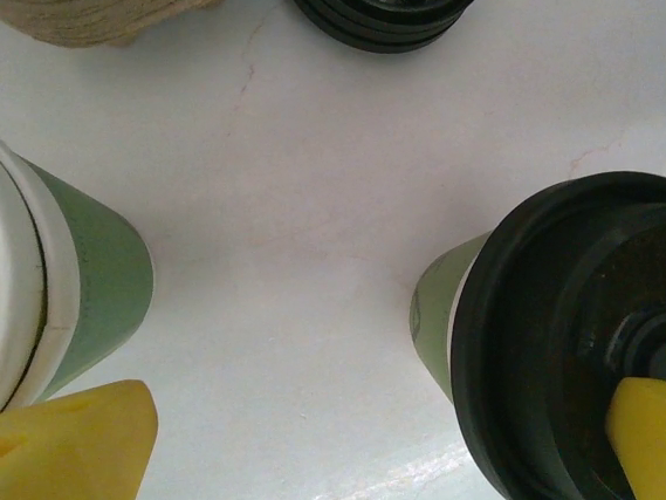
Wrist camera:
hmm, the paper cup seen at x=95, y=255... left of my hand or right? Pretty sure it's left.
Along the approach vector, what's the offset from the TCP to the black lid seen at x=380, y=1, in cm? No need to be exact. 14 centimeters from the fingertips.
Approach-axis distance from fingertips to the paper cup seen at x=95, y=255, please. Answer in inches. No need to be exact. Approximately 1 inch.
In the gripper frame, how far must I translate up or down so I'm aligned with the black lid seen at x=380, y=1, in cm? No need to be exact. It's 8 centimeters up.
